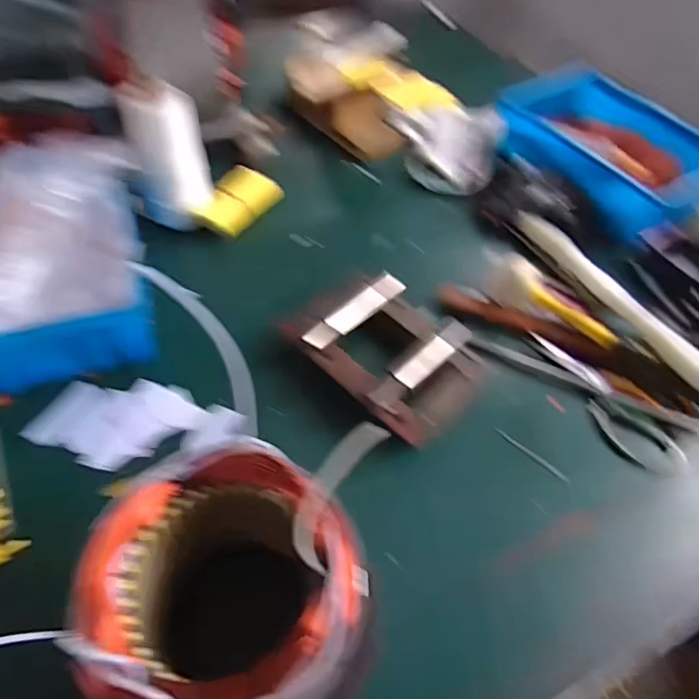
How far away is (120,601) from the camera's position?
0.891ft

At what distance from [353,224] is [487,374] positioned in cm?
36.2

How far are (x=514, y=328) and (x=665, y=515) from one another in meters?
0.243

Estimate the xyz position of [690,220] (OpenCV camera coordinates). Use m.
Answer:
(0.480, -0.181, 0.725)

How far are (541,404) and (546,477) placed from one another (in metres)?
0.083

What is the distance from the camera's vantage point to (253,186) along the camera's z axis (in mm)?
678

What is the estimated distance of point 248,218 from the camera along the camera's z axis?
0.670 m

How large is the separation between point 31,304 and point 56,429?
132 mm

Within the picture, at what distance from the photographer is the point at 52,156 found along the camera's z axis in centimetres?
54.1

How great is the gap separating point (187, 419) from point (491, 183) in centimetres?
54.4

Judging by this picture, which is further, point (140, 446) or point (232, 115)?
point (232, 115)

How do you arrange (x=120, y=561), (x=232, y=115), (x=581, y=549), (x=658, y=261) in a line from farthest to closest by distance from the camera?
(x=232, y=115) → (x=658, y=261) → (x=581, y=549) → (x=120, y=561)

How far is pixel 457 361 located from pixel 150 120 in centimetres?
43.8

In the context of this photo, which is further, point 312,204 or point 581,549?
point 312,204

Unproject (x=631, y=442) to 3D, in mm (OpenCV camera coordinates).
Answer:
(288, 96, 525)

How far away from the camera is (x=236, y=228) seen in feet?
2.168

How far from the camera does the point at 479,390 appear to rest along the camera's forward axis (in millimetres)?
538

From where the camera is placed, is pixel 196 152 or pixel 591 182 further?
pixel 591 182

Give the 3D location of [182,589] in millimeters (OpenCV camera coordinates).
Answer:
(-134, 192, 407)

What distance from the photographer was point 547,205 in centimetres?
71.5

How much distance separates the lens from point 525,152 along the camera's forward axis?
781 millimetres

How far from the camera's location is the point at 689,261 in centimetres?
72.6

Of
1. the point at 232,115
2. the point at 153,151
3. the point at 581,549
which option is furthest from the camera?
the point at 232,115
